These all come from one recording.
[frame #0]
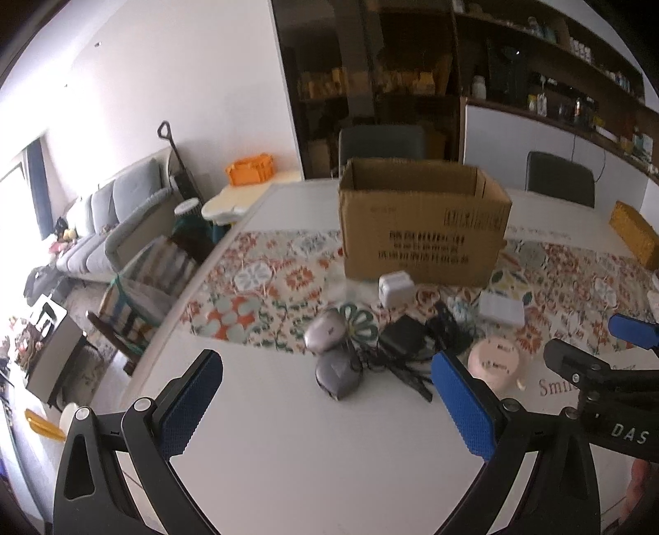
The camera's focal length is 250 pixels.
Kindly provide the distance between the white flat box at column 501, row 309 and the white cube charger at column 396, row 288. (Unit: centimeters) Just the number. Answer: 16.1
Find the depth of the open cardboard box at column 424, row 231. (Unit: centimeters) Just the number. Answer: 30.1
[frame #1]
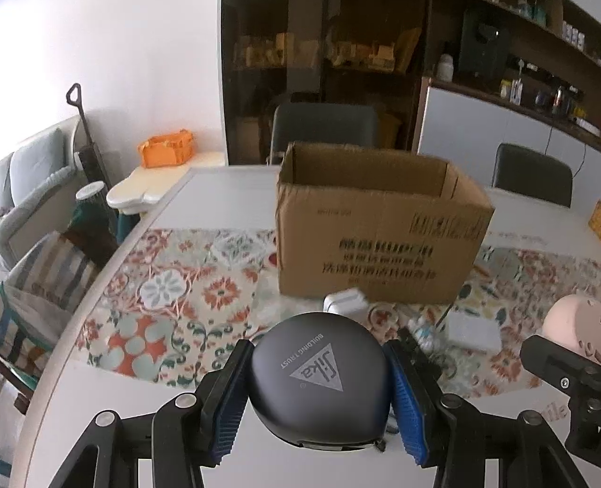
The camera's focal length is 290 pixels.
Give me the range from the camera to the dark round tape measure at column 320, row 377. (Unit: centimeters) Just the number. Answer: 8.8
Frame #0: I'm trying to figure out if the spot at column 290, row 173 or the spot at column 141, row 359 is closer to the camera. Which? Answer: spot at column 141, row 359
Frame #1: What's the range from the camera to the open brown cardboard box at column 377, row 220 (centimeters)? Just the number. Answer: 27.3
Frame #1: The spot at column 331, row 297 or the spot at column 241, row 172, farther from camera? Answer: spot at column 241, row 172
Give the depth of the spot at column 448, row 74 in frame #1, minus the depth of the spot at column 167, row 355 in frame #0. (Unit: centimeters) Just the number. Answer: 72.1
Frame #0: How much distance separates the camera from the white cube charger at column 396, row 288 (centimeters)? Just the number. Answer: 32.1
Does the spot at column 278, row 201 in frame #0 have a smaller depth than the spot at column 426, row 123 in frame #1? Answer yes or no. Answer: Yes.
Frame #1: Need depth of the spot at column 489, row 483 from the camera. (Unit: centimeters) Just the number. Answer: 15.6
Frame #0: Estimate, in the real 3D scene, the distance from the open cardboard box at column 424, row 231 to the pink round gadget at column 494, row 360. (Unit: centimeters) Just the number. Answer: 18.1
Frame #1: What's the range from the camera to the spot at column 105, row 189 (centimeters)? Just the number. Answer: 128.5
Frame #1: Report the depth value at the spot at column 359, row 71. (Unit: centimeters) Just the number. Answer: 107.7
